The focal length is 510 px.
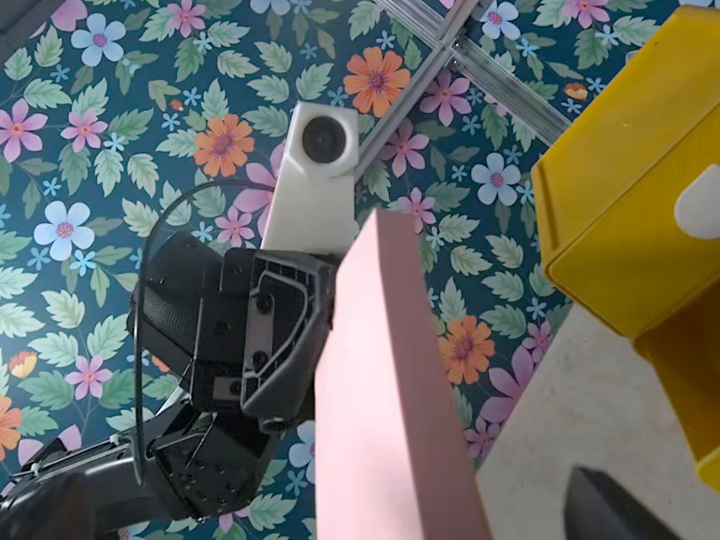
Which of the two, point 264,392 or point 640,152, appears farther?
point 640,152

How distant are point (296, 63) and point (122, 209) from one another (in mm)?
357

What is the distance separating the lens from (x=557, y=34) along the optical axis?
739 millimetres

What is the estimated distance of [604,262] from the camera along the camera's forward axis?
0.340 meters

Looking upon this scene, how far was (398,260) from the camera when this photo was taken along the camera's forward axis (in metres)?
0.126

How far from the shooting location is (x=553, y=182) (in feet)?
1.441

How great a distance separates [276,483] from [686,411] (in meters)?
0.590

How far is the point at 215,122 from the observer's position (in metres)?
0.790

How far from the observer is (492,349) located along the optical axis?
0.862 m

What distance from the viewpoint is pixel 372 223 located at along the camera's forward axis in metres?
0.133

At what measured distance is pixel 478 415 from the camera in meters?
0.851

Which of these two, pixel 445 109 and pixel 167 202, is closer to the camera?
pixel 167 202

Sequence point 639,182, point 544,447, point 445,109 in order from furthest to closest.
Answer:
point 445,109
point 544,447
point 639,182

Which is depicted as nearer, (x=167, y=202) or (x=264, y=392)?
(x=264, y=392)

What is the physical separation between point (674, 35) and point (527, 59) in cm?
43.5

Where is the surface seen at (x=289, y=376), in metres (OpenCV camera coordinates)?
(-0.026, 0.034, 0.186)

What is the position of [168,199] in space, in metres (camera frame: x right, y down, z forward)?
(-0.301, -0.105, 0.773)

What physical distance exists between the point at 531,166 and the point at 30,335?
0.837m

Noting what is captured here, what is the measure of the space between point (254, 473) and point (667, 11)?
0.662 metres

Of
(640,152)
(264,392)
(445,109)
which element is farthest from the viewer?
(445,109)

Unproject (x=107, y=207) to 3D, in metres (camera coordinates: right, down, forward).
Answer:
(-0.393, -0.092, 0.756)

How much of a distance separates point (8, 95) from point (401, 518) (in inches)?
35.45

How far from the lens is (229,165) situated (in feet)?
2.599
